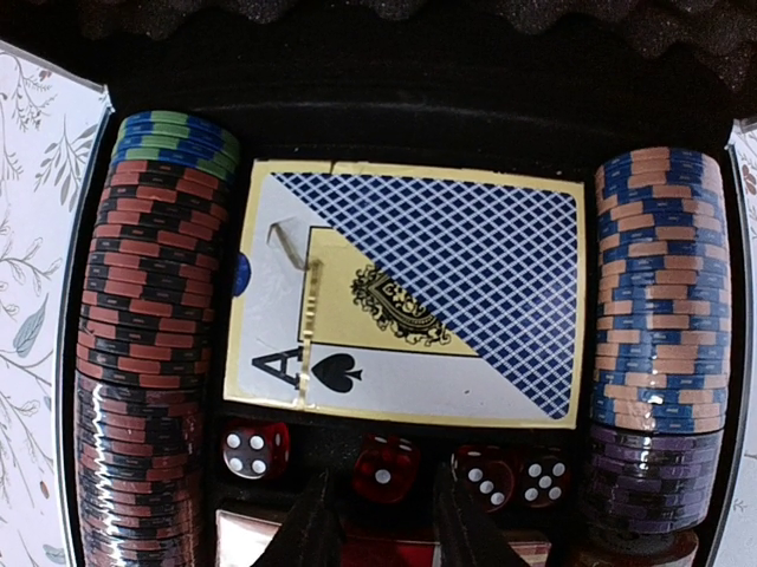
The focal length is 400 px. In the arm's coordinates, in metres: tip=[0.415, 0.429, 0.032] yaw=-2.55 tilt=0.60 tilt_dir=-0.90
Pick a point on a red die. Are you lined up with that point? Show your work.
Red die: at (387, 463)
Where the gripper would land if it went straight down: (385, 486)
Gap right in the picture: about 0.001 m
Gap up in the picture: about 0.007 m
Picture right, in the arm's axes = (cos(yaw), sin(yaw)) = (cos(-2.55), sin(-2.55)) = (-0.830, -0.558)
Picture up, in the arm's axes = (-sin(yaw), cos(yaw)) = (0.558, -0.830)
Move = gap right * picture right + gap up * picture up = 0.001 * (-0.830, -0.558) + 0.007 * (0.558, -0.830) = (0.003, -0.006) m
Goal = tip + move = (0.415, 0.429) + (0.003, -0.006) = (0.418, 0.423) m
Length of the move = sqrt(0.003^2 + (-0.006)^2) = 0.007 m
Lined up (within 0.02 m)? 0.007 < 0.02, so yes
